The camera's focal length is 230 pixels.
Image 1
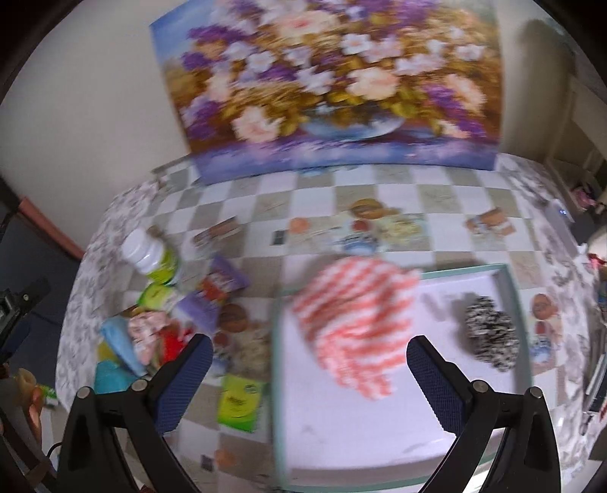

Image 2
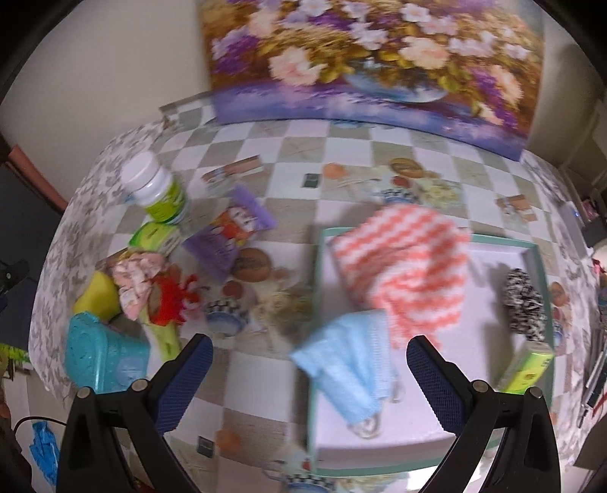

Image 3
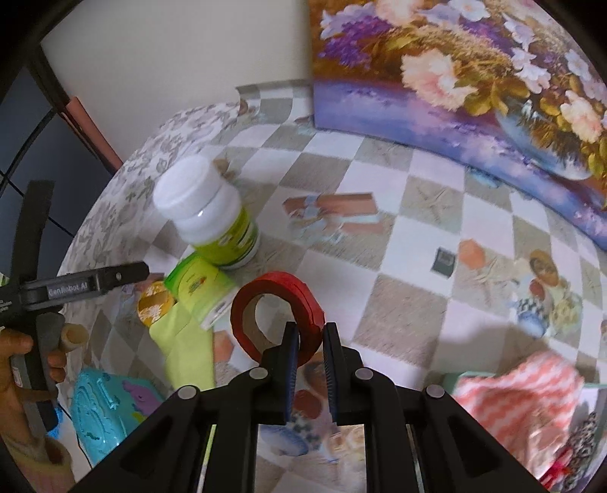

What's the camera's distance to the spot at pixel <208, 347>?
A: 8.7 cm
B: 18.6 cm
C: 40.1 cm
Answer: B: 18.6 cm
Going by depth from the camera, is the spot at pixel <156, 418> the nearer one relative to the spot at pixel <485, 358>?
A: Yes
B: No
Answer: A: Yes
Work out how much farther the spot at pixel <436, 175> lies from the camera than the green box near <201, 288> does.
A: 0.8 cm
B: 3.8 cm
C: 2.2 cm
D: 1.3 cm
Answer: B: 3.8 cm
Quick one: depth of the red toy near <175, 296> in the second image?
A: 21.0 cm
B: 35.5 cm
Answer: A: 21.0 cm
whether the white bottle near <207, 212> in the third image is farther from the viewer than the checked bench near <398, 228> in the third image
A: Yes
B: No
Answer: B: No
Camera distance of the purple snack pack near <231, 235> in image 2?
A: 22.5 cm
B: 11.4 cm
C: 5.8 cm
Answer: A: 22.5 cm
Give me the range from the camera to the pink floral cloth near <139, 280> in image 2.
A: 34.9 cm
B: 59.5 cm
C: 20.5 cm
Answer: C: 20.5 cm
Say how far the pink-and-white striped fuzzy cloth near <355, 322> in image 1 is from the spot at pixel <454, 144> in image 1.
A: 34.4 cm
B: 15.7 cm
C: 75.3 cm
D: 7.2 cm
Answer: A: 34.4 cm
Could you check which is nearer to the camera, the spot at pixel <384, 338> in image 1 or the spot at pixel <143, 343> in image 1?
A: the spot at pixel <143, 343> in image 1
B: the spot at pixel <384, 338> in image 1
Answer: B: the spot at pixel <384, 338> in image 1
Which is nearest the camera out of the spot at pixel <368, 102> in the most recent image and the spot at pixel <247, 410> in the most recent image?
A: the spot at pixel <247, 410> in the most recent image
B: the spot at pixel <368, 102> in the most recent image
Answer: A: the spot at pixel <247, 410> in the most recent image
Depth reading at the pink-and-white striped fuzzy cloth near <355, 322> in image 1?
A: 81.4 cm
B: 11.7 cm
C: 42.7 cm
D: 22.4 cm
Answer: D: 22.4 cm
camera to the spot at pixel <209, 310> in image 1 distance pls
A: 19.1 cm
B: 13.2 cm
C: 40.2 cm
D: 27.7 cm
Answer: D: 27.7 cm
